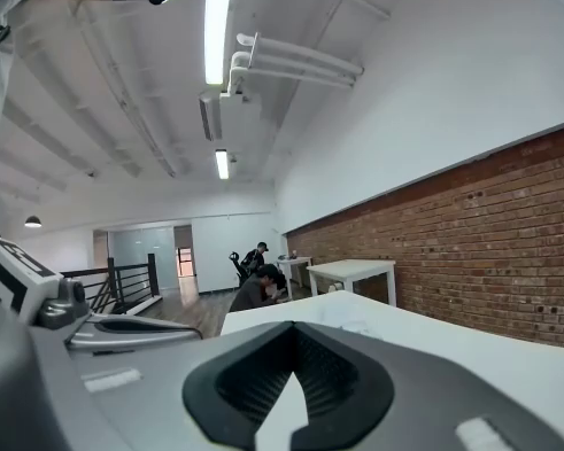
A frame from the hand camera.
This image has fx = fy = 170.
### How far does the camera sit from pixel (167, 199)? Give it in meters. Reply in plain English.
It's 4.29 m away.

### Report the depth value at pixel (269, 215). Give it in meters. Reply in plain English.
Looks like 4.83 m.

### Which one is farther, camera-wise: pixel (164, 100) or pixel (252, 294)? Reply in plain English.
Looks like pixel (164, 100).

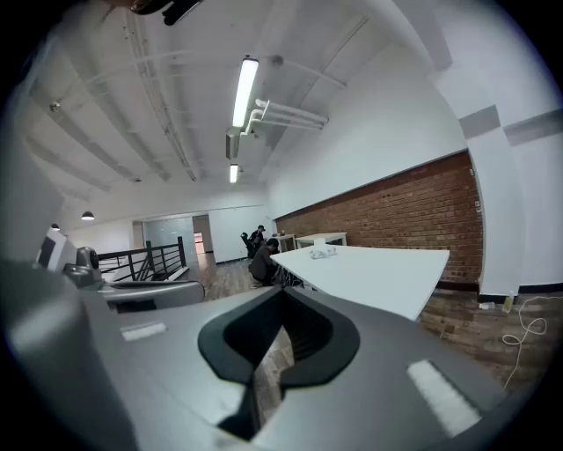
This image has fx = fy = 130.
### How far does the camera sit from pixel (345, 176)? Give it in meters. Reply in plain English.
It's 1.90 m away.

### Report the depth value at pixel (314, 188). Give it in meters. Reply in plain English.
Looks like 2.63 m.

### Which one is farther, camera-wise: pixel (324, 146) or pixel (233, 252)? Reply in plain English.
Looks like pixel (233, 252).

